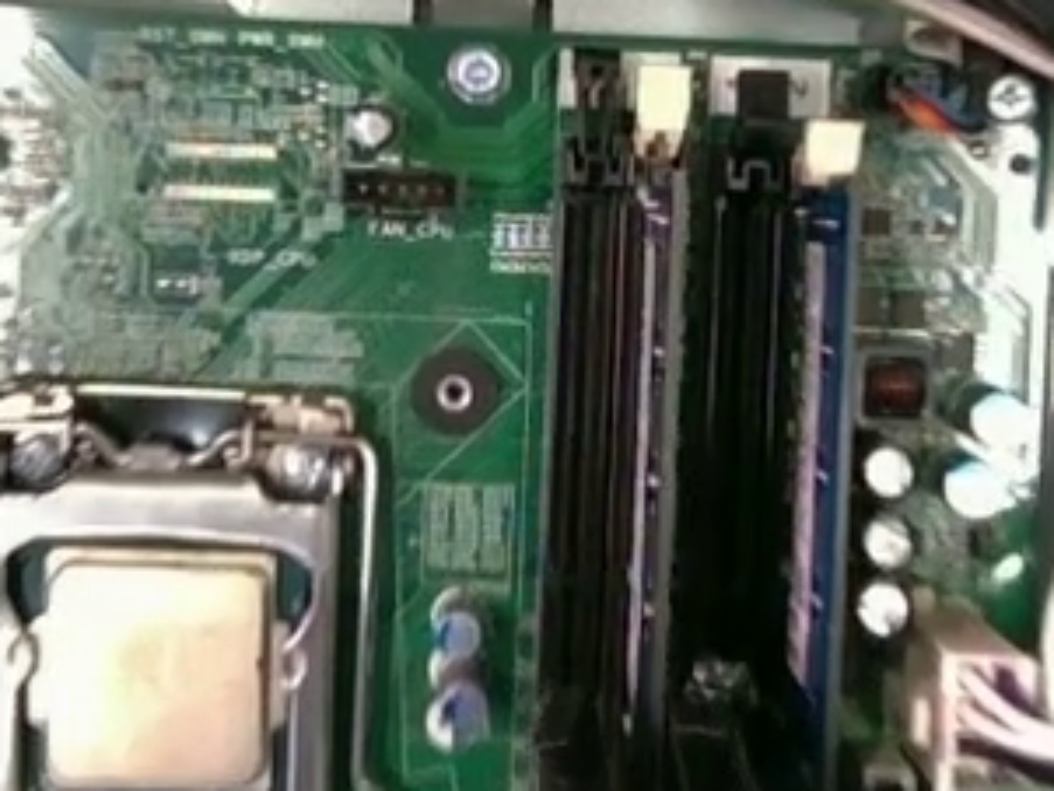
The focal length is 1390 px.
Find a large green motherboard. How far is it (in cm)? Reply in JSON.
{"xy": [5, 439], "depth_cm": 18.5}
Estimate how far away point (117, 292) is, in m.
0.19
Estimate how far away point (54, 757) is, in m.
0.18
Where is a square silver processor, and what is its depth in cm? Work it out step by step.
Pixel: (152, 691)
Endpoints: (33, 670), (271, 677)
Size in the image = √((271 - 33)² + (677 - 670)²) = 238 px
Real size ≈ 3.2 cm
Depth = focal length · real size / size in the image = 1390 · 3.2 / 238 = 18.7 cm
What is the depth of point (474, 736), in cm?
18.8
